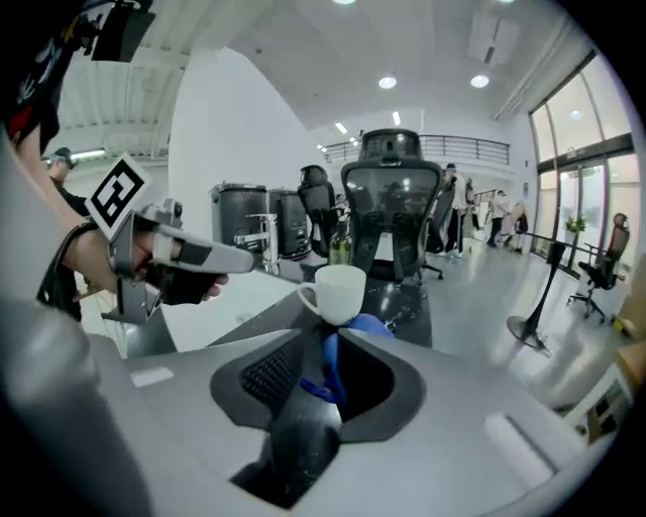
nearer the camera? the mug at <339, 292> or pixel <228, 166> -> The mug at <339, 292> is the nearer one.
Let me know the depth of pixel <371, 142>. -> Looks like 0.626 m.
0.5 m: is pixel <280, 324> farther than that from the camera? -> no
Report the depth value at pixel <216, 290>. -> Around 0.162 m.
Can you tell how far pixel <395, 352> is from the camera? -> 0.067 m, roughly.
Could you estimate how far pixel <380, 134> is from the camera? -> Depth: 0.576 m.
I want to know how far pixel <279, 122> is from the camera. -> About 2.154 m.
